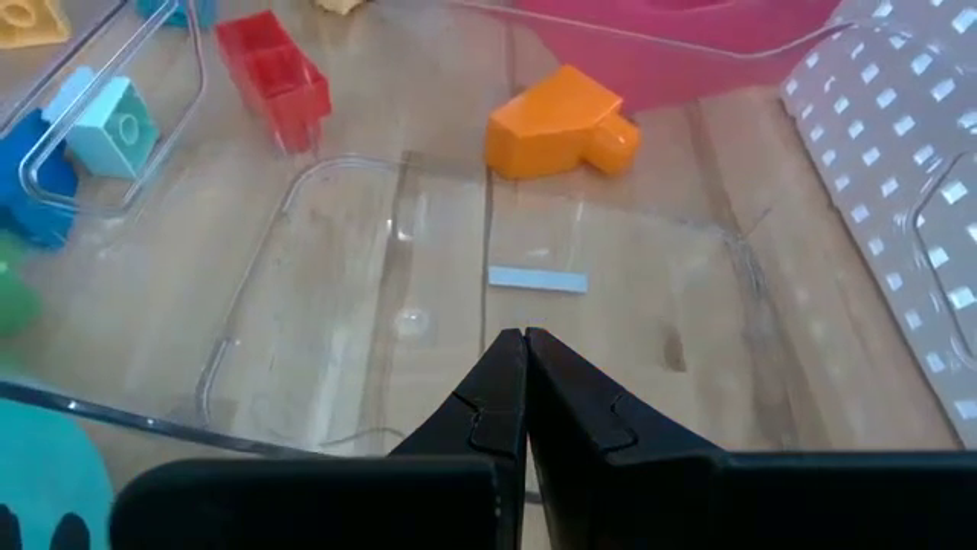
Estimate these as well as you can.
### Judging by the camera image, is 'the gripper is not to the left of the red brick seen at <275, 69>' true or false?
True.

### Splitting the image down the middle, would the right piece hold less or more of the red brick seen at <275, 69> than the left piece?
Less.

